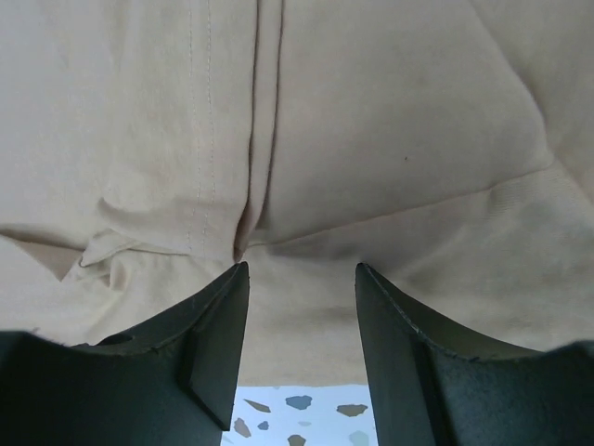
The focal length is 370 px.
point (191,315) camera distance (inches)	3.6
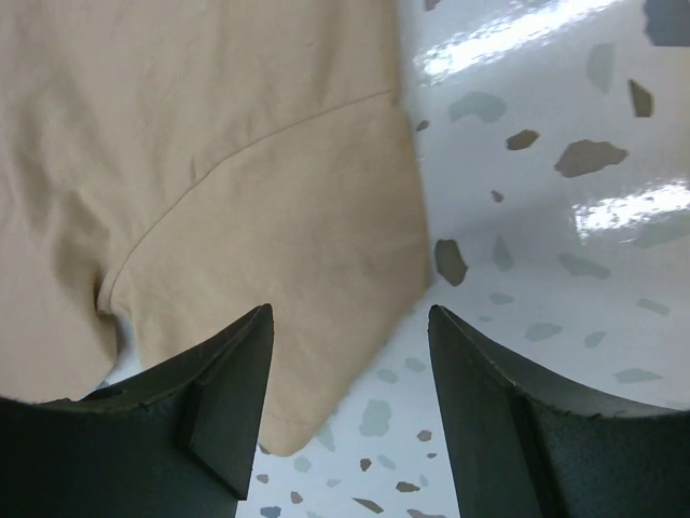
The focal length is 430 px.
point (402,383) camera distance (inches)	8.0
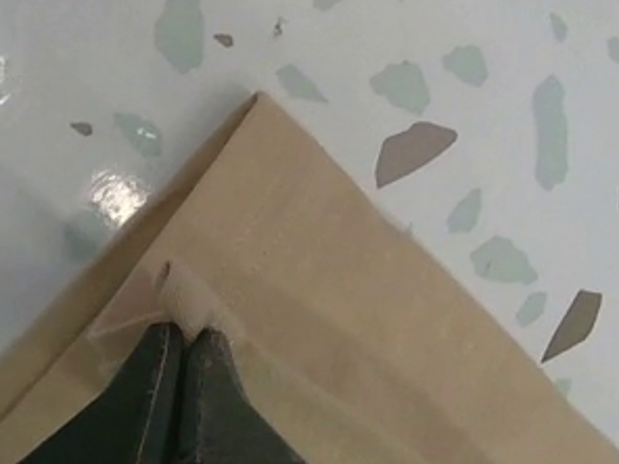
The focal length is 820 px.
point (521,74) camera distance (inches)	9.3
